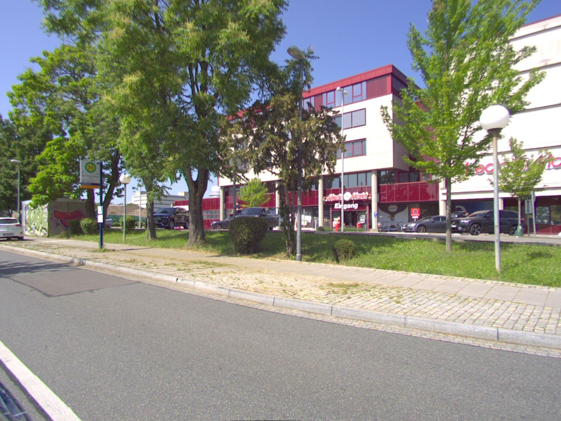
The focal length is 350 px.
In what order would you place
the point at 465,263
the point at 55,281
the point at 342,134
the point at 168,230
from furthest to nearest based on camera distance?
1. the point at 168,230
2. the point at 342,134
3. the point at 465,263
4. the point at 55,281

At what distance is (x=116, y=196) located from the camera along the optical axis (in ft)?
82.6

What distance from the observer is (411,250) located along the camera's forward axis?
1048 centimetres

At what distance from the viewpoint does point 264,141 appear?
31.2ft

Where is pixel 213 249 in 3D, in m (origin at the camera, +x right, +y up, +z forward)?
(-2.57, -1.46, 13.36)

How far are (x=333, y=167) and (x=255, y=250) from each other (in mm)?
3823

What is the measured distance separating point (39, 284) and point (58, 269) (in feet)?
7.56

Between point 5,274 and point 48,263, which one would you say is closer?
point 5,274

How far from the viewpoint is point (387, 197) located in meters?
41.3

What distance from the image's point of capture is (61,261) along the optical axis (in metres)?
11.4

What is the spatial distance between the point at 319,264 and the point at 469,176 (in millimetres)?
4646

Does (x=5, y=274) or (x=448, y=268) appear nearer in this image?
(x=448, y=268)

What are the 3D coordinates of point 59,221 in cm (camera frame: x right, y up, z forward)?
(-1661, -79, 2569)

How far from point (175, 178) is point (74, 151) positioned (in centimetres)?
1273

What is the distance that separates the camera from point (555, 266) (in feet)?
25.3

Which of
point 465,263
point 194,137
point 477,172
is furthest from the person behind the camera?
point 194,137

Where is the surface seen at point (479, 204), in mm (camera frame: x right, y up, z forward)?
(21941, 690, 39343)

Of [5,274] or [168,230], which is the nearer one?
[5,274]

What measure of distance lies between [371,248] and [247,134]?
5.10 metres

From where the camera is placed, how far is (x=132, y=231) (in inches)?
855

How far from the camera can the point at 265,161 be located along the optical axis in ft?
35.7

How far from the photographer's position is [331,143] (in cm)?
1003

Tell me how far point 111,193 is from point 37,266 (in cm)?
1617
